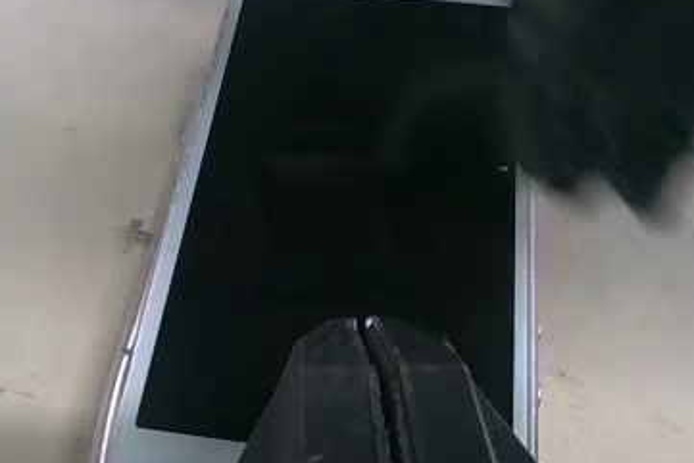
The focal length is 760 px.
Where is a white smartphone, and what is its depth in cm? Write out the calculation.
Position in the image: (320, 208)
Edges: (154, 252), (531, 252)
Size in pixels = 531 - 154 = 377 px
Real size ≈ 5.7 cm
Distance = focal length × real size / size in pixels = 760 × 5.7 / 377 = 11.5 cm
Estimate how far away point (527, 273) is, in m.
0.113
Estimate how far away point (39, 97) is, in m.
0.138
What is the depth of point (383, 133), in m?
0.124
